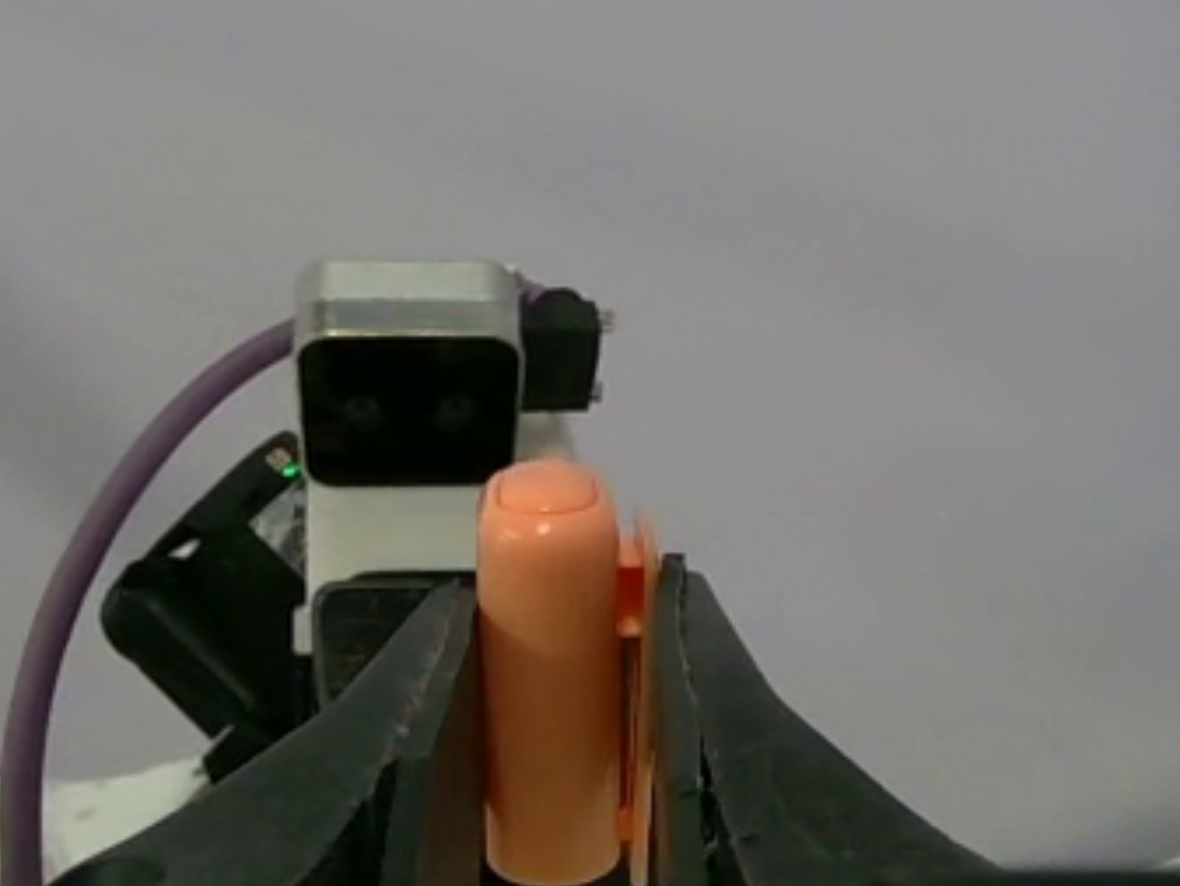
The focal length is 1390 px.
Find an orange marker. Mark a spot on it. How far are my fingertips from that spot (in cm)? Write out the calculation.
Where the fingertips would meet: at (574, 609), depth ~ 14.9 cm
Orange marker: at (551, 541), depth ~ 12.9 cm
Ahead = object depth - fingertip depth = 12.9 - 14.9 = -2.0 cm
Right of the fingertips ~ -0.1 cm
Down from the fingertips ~ -0.9 cm
Distance = sqrt(ahead**2 + right**2 + down**2) = sqrt((-2.0)**2 + (-0.1)**2 + (-0.9)**2) = 2.2 cm
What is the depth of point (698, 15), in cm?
61.9
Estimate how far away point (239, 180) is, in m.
0.632
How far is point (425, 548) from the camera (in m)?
0.273
